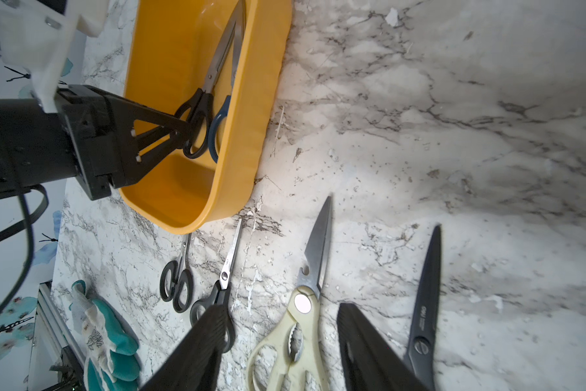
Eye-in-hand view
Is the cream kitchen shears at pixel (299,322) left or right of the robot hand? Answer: right
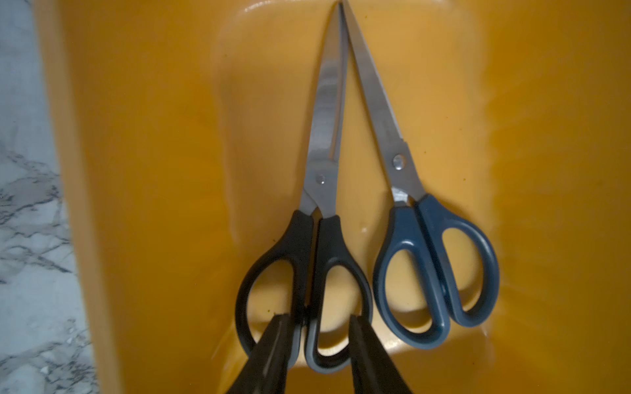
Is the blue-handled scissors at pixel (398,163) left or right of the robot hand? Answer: right
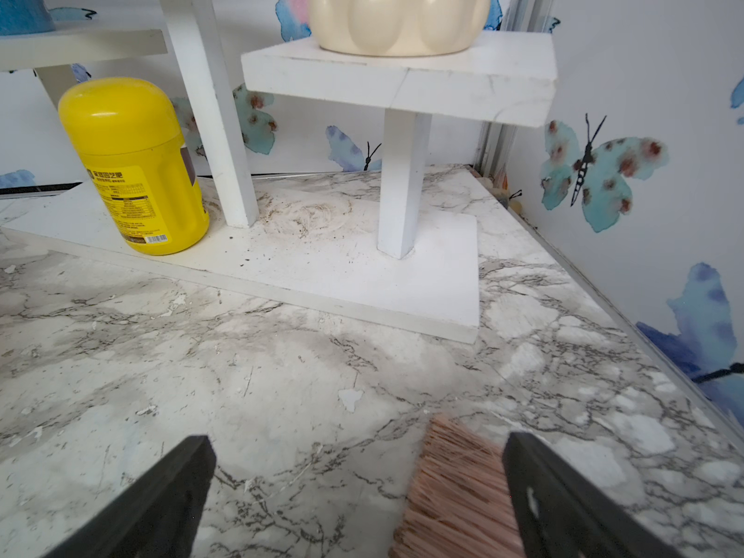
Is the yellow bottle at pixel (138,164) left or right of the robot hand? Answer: left
